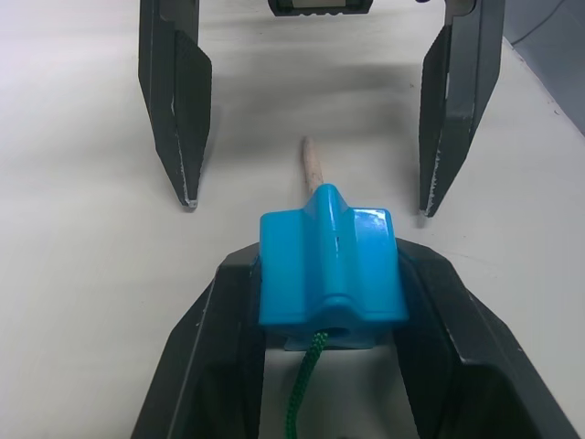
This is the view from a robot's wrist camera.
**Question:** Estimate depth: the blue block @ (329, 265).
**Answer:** 0.072 metres

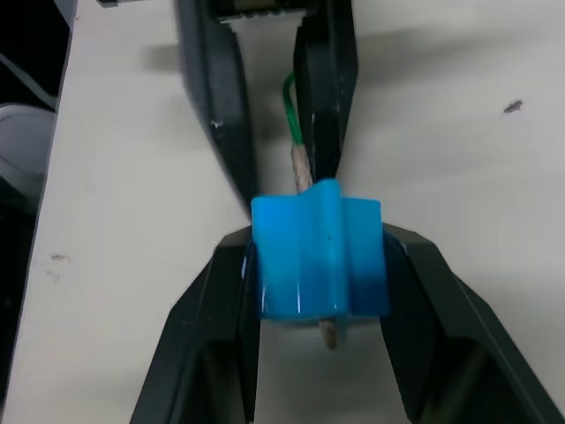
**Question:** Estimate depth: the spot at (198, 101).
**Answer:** 0.089 metres

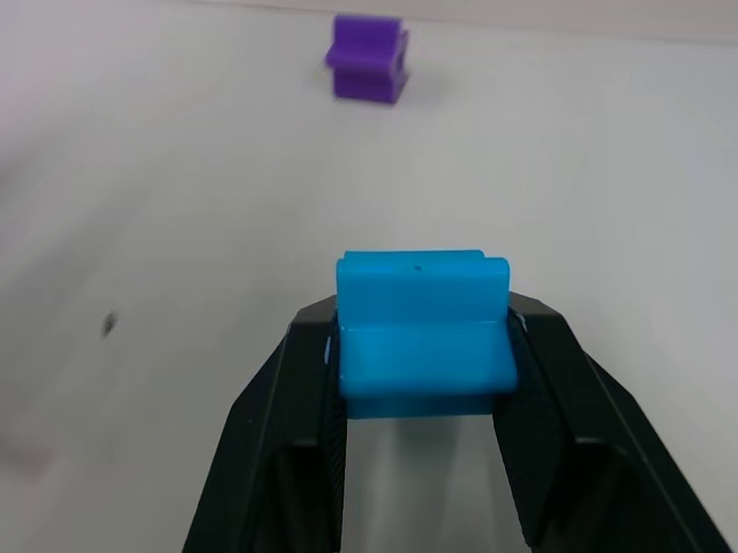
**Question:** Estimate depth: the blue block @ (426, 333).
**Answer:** 0.077 metres

